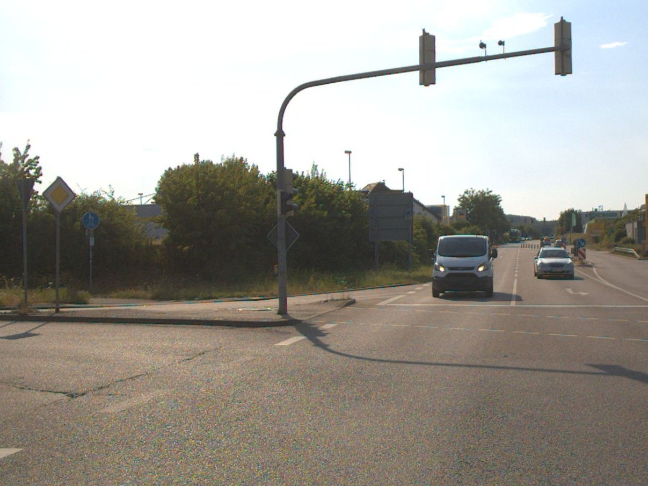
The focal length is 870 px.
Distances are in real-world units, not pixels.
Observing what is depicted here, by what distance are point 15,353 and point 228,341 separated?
3.34m

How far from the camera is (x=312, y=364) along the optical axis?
1176 centimetres

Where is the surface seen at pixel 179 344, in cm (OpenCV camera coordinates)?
(-237, 160, 1455)

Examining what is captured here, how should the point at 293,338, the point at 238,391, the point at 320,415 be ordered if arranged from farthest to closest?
the point at 293,338 → the point at 238,391 → the point at 320,415

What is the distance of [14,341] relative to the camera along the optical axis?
1566 centimetres

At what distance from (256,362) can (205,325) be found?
6492 millimetres

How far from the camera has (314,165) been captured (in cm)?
5851

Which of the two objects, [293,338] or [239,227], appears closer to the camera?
[293,338]

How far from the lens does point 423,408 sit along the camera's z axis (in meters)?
8.42

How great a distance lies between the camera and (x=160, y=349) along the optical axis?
543 inches

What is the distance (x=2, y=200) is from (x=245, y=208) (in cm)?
987

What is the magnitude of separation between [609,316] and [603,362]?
26.1ft

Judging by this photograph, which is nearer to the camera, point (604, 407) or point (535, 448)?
point (535, 448)

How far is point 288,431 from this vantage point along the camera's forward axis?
7.50m

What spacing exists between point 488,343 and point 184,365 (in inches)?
198

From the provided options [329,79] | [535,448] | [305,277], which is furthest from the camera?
[305,277]

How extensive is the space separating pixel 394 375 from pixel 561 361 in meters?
2.62

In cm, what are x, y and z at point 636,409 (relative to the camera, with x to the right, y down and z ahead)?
(307, 156, 830)

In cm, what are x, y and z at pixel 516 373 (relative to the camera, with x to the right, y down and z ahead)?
(239, 155, 1062)

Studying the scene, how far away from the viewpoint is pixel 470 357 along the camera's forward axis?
12227mm

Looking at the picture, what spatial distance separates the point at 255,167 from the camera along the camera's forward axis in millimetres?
41166

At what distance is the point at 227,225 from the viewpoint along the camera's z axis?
3957cm

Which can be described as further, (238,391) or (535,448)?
(238,391)
